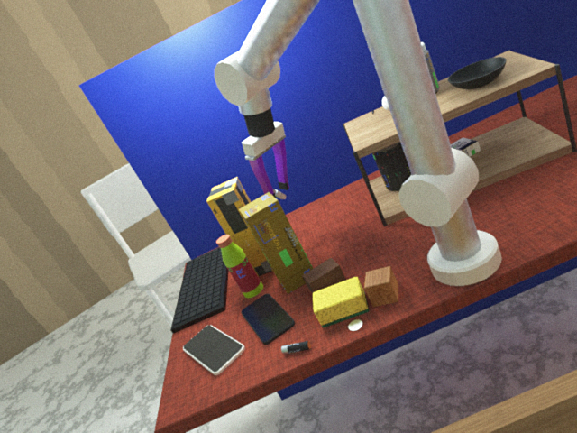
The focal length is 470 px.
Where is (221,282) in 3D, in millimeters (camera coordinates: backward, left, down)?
(-1100, 158, 155)

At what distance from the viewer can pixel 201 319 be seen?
40.05 inches

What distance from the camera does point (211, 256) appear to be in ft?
4.094

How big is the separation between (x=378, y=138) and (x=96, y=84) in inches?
29.30

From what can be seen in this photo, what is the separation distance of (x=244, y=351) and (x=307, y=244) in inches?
12.84

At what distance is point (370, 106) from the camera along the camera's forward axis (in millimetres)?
1311

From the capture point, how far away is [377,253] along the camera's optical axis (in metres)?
0.943

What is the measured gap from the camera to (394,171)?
1.064 m

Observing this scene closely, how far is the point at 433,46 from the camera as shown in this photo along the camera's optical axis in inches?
49.88

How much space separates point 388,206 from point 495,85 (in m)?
0.326

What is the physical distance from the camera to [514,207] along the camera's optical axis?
34.38 inches

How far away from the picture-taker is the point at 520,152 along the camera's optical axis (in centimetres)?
100.1

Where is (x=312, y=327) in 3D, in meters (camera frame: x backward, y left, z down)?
(-0.837, -0.043, 0.197)

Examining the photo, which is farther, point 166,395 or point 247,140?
point 247,140

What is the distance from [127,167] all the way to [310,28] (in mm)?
1275

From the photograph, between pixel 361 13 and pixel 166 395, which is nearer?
pixel 361 13

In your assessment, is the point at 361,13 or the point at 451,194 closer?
the point at 361,13
